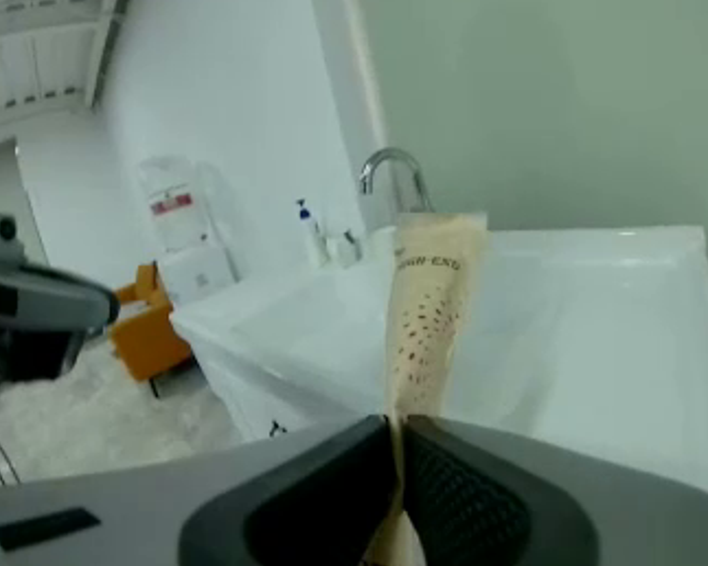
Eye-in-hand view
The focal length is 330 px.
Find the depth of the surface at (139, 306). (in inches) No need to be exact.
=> approx. 108 inches
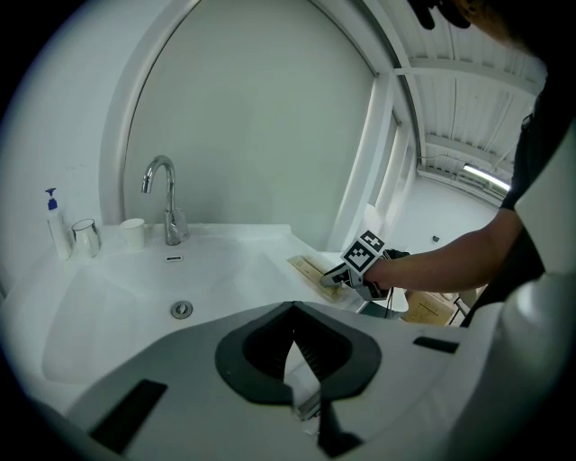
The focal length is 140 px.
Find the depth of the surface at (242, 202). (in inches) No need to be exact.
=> approx. 27 inches
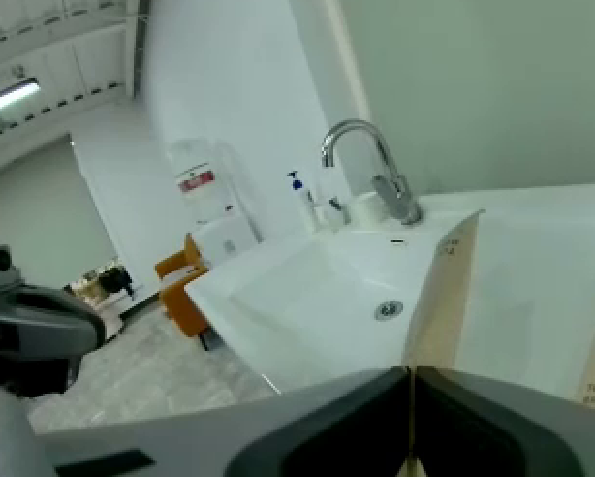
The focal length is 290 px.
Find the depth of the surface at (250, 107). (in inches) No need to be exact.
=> approx. 47 inches
